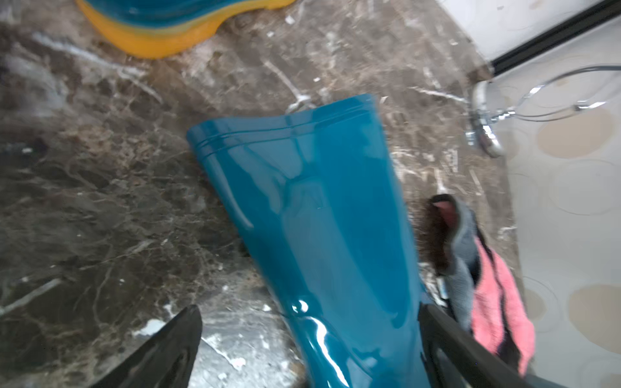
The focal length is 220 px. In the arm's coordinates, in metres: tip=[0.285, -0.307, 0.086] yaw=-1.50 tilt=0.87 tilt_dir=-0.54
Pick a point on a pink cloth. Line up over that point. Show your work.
Pink cloth: at (488, 329)
Spot straight below the gripper: (251, 289)
Error right in the picture ~ 0.287 m
Error up in the picture ~ -0.067 m
Picture right, in the arm's axes = (cos(yaw), sin(yaw)) = (cos(-1.50), sin(-1.50)) = (0.071, -0.997)
Picture up, in the arm's axes = (-sin(yaw), cos(yaw)) = (0.997, 0.071)
Move = error right * picture right + error up * picture up = 0.287 * (0.071, -0.997) + (-0.067) * (0.997, 0.071) = (-0.046, -0.291) m
Target = tip + move = (0.285, -0.307) + (-0.046, -0.291) = (0.239, -0.598) m
Distance to move = sqrt((-0.046)**2 + (-0.291)**2) = 0.295 m
Lined up to begin with (within 0.02 m)? 0.295 >= 0.02, so no
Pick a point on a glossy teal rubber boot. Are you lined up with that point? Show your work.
Glossy teal rubber boot: at (302, 178)
Spot straight below the gripper: (251, 289)
Error right in the picture ~ 0.027 m
Error up in the picture ~ 0.073 m
Picture right, in the arm's axes = (cos(yaw), sin(yaw)) = (cos(-1.50), sin(-1.50)) = (0.071, -0.997)
Picture up, in the arm's axes = (-sin(yaw), cos(yaw)) = (0.997, 0.071)
Move = error right * picture right + error up * picture up = 0.027 * (0.071, -0.997) + 0.073 * (0.997, 0.071) = (0.075, -0.022) m
Target = tip + move = (0.285, -0.307) + (0.075, -0.022) = (0.360, -0.329) m
Distance to move = sqrt(0.075**2 + (-0.022)**2) = 0.078 m
Lined up (within 0.02 m)? 0.078 >= 0.02, so no
